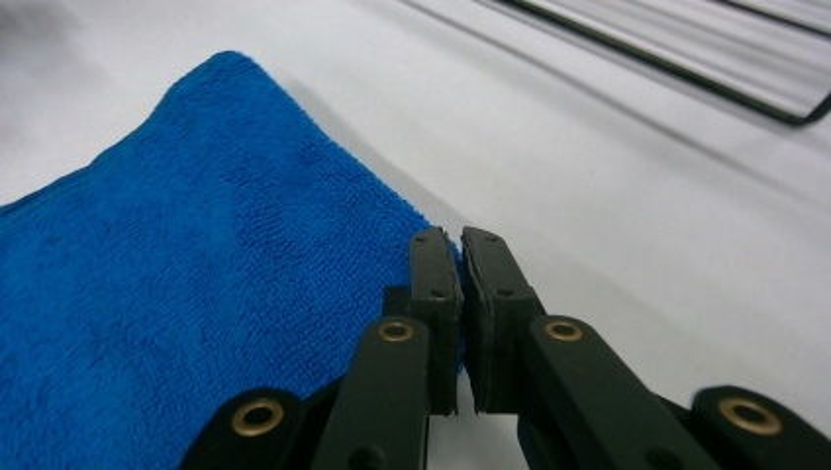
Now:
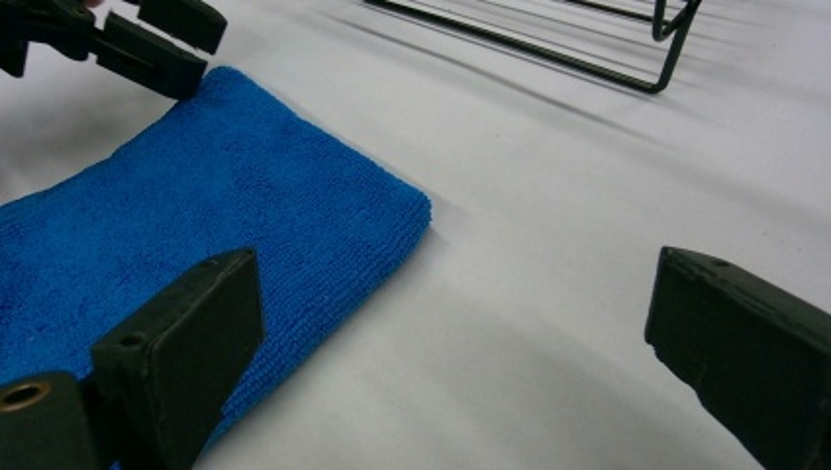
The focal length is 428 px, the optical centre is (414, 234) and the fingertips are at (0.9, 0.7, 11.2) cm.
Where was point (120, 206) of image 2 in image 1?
[98, 242]
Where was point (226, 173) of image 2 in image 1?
[227, 217]
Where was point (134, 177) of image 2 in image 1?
[117, 200]
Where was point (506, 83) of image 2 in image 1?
[599, 96]
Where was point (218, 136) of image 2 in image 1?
[218, 156]
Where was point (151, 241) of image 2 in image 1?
[134, 304]
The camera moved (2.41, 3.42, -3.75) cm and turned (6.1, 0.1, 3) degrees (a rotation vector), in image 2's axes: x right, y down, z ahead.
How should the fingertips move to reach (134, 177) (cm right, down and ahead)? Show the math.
Match in image 1: (117, 200)
Lens distortion: small
With the camera's turn undone = (117, 200) rotated by (-6.1, -0.1, -3) degrees = (116, 261)
Parallax in y = 261 - 177 = 84 px
Pixels from centre = 261 - 234 = 27 px
Depth = (focal length * move down - pixels from centre * move ahead) / parallax = (428 * 3.42 - 27 * (-3.75)) / 84 = (1463.76 - (-101.25)) / 84 = 1565.01 / 84 = 18.6 cm
Right of the camera = (x - centre x) * depth / focal length = (134 - 414) * 18.6 / 428 = -12.2 cm
Down from the camera = (y - centre y) * depth / focal length = (177 - 234) * 18.6 / 428 = -2.5 cm
Offset = (right, down, depth) - fingertips = (-12.2, -2.5, 18.6) - (0.9, 0.7, 11.2) = (-13.1, -3.2, 7.4) cm
Would closing now pinch that exact spot? no
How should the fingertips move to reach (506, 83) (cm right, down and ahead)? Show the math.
Match in image 1: (599, 96)
Lens distortion: small
With the camera's turn undone = (599, 96) rotated by (-6.1, -0.1, -3) degrees = (587, 136)
Parallax in x = 587 - 506 = 81 px
Pixels from centre = 587 - 414 = 173 px
Depth = (focal length * move right - pixels from centre * move ahead) / parallax = (428 * 2.41 - 173 * (-3.75)) / 81 = (1031.48 - (-648.75)) / 81 = 1680.23 / 81 = 20.7 cm
Right of the camera = (x - centre x) * depth / focal length = (506 - 414) * 20.7 / 428 = 4.4 cm
Down from the camera = (y - centre y) * depth / focal length = (83 - 234) * 20.7 / 428 = -7.3 cm
Offset = (right, down, depth) - fingertips = (4.4, -7.3, 20.7) - (0.9, 0.7, 11.2) = (3.5, -8.0, 9.5) cm
Would closing now pinch that exact spot? no
